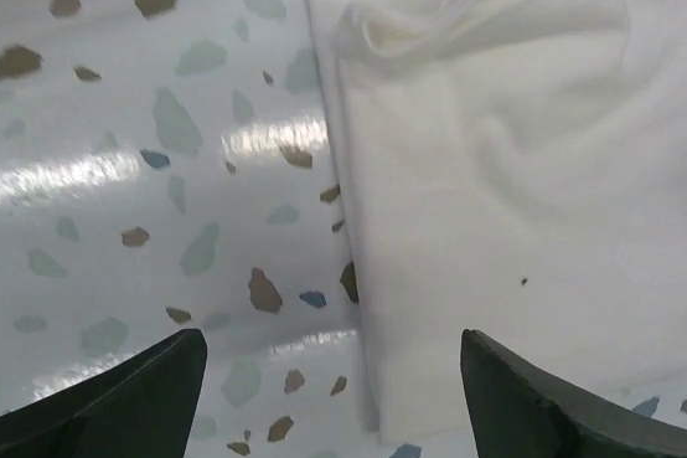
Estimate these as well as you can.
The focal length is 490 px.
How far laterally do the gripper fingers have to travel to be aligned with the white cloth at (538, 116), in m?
From here, 0.091 m to the right.

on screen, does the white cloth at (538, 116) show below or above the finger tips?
The white cloth at (538, 116) appears above the finger tips in the camera image.

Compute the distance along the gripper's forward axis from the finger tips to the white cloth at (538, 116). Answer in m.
Around 0.113 m forward.

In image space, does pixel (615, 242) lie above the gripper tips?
Yes.

